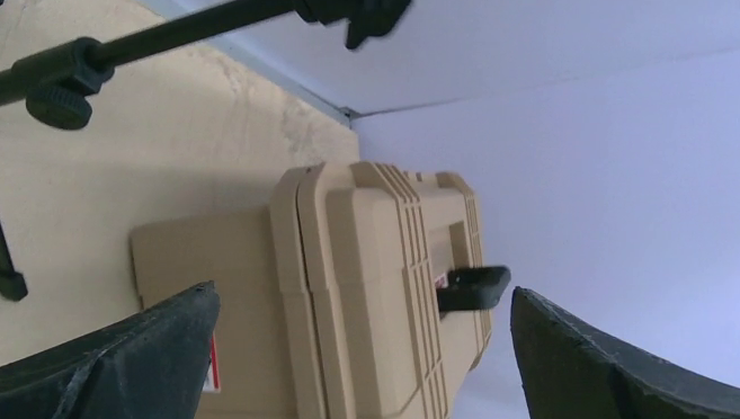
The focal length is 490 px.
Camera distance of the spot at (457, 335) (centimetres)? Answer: Looks like 47.9 centimeters.
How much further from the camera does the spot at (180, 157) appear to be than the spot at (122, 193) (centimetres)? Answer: About 6.5 centimeters.
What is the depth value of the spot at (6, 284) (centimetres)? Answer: That's 30.2 centimeters.
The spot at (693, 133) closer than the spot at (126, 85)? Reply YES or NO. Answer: NO.
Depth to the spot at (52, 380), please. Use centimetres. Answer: It's 7.7 centimeters away.
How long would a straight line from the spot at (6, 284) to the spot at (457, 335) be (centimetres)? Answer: I'd say 36.6 centimeters.
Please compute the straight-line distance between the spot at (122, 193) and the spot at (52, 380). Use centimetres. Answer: approx 35.5 centimeters
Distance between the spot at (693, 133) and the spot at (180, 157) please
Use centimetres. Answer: Roughly 70.7 centimeters in a straight line.
